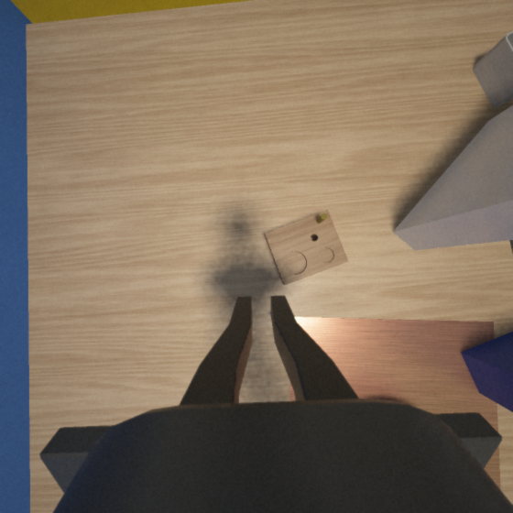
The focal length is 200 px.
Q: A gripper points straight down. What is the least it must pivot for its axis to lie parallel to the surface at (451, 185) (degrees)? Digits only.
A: 0
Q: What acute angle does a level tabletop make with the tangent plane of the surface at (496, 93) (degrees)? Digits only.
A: 90
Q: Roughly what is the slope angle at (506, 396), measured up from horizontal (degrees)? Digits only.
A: 90
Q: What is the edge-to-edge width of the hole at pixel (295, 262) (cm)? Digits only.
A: 2.8
